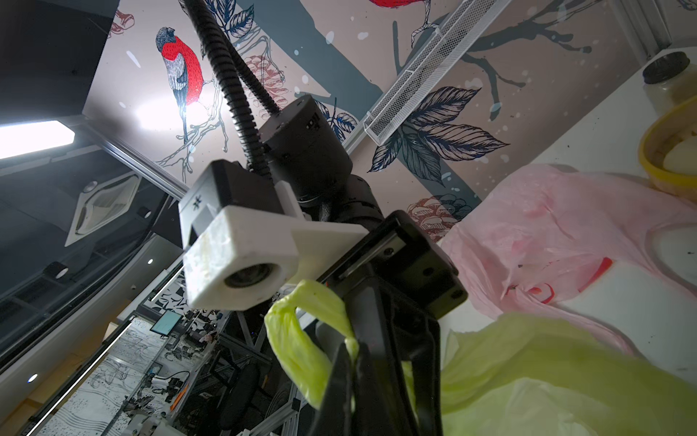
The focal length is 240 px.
* **distant one of pixel x=590, y=133, pixel x=359, y=342:** pixel x=590, y=133
* **depth to pixel x=134, y=156:** 0.682 m
* **depth to pixel x=322, y=272:** 0.145 m
